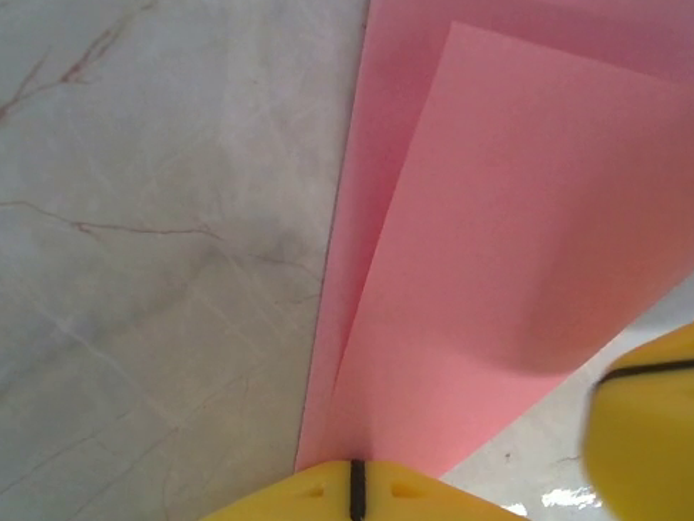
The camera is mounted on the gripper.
**Question:** What does the arm have to do, in the gripper's frame, to bring its fingertips to the pink paper sheet near (610, 13), in centimeters? No need to be exact.
**Answer:** I'd say 4 centimetres to the right, 7 centimetres up and 3 centimetres forward.

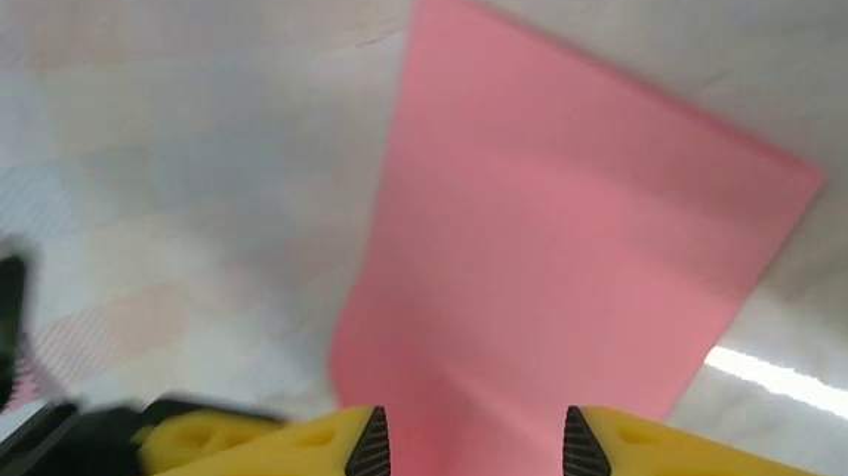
**Question:** What does the arm have to do, in the gripper's frame, to bring its fingertips to the pink paper sheet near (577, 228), in centimeters? No need to be exact.
**Answer:** I'd say 2 centimetres to the right, 1 centimetre up and 5 centimetres forward.

